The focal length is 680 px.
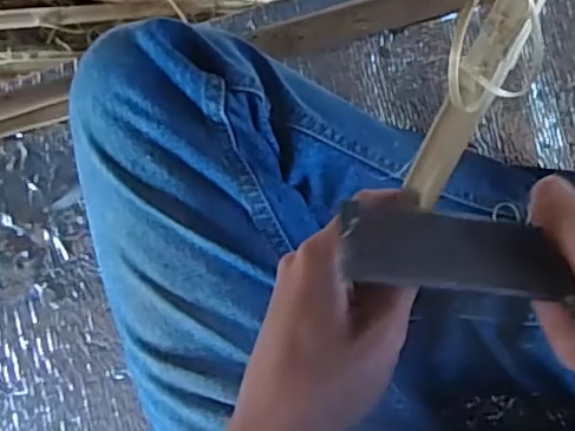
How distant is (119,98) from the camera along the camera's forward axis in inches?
15.61

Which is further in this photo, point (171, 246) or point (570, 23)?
point (570, 23)

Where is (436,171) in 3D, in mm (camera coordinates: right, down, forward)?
(70, -21, 313)

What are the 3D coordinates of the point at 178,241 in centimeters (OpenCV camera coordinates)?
(-6.1, 1.4, 39.9)

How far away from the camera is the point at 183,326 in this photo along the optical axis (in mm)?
402

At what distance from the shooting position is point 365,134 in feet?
1.398

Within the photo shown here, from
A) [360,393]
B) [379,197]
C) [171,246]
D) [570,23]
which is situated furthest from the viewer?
[570,23]

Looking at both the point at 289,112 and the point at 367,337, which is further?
the point at 289,112

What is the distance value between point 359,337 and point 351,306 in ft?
0.045

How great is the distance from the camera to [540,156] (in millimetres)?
504

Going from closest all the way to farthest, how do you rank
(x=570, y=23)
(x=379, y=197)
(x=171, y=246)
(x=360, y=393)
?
(x=360, y=393) → (x=379, y=197) → (x=171, y=246) → (x=570, y=23)

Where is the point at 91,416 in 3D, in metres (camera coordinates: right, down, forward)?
(-0.140, 0.145, 0.519)

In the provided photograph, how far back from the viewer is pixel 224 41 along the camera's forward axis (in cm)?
41.3

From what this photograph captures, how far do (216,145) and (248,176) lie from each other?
0.025 m

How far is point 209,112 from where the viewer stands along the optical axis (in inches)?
15.44

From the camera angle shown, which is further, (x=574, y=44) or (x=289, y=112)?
(x=574, y=44)

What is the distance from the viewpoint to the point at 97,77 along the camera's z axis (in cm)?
40.1

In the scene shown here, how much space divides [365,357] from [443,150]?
3.98 inches

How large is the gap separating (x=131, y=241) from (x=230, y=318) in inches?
2.87

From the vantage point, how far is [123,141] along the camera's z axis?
0.399 m

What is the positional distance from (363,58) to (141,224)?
23.0 cm

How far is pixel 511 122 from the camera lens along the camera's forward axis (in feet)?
1.655

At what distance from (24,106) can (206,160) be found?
0.225 m
